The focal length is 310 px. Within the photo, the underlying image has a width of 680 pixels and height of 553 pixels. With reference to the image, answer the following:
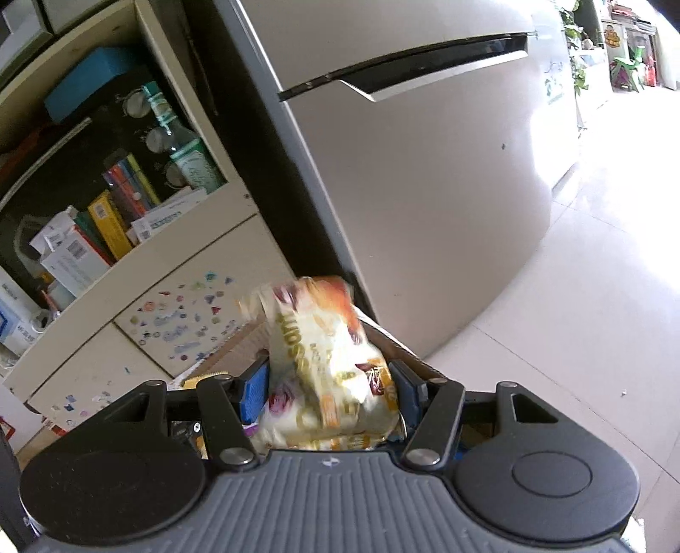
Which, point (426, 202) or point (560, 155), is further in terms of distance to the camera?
point (560, 155)

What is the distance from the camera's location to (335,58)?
0.917 ft

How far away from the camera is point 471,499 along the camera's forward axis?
0.138ft

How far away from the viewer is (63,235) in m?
0.30

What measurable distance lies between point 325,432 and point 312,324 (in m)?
0.04

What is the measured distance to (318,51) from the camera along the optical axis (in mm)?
268

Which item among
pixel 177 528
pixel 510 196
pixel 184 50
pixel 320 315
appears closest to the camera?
pixel 177 528

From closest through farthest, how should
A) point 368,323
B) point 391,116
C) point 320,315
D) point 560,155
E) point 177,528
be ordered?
point 177,528 → point 320,315 → point 368,323 → point 391,116 → point 560,155

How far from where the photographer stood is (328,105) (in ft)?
1.00

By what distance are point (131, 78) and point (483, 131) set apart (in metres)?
0.55

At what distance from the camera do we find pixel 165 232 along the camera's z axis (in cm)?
37.5

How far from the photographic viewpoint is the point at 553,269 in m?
0.68

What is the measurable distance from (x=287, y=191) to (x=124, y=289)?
0.31 m

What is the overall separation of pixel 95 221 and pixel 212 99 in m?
0.29

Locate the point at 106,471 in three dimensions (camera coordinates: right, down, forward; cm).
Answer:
(-4.4, 3.5, 4.2)

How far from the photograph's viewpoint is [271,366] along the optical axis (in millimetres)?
124

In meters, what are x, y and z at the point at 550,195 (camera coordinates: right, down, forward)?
(0.571, -0.246, 0.648)

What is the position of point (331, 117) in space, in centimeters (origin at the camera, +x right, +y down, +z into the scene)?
(0.1, -19.2, 31.5)

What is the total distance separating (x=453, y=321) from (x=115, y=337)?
61.6cm

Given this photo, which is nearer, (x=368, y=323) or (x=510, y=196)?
(x=368, y=323)

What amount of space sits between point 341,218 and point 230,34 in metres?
0.30

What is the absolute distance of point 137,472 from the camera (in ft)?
0.15

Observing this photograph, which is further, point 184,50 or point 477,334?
point 477,334
